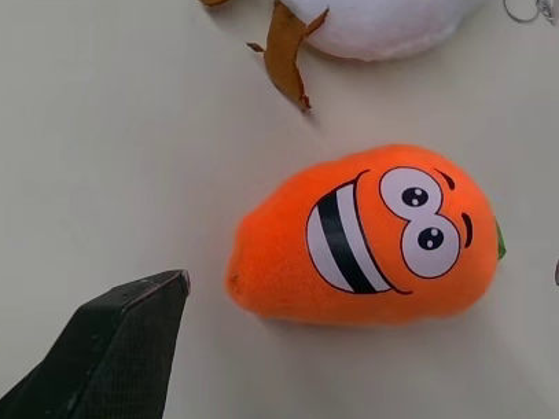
### Check which of pixel (65,386) and pixel (324,238) is farther from the camera. Answer in a sentence.
Between pixel (65,386) and pixel (324,238), the one lying at greater depth is pixel (324,238).

### what's the real distance pixel (129,346) to pixel (316,389)
Answer in a sentence.
The estimated distance from pixel (316,389) to pixel (129,346) is 15.0 cm.

### i need the depth for pixel (447,410)
Answer in a sentence.
Relative to the camera, pixel (447,410) sits at a depth of 22.3 cm.

### Give the 3D distance separating pixel (324,238) and pixel (305,238). Answer in a sentence.
From pixel (324,238) to pixel (305,238) it is 0.7 cm.

### Estimate the camera's range to pixel (305,238). Answer in a sentence.
From the viewpoint of this photo, pixel (305,238) is 16.9 cm away.

### What's the distance to pixel (330,212) from the camera position? Answer in a sentence.
From the viewpoint of this photo, pixel (330,212) is 16.7 cm away.

### Pixel (447,410) is how far from pixel (330,212)? Answer in a sentence.
distance from pixel (330,212) to pixel (447,410) is roughly 11.5 cm

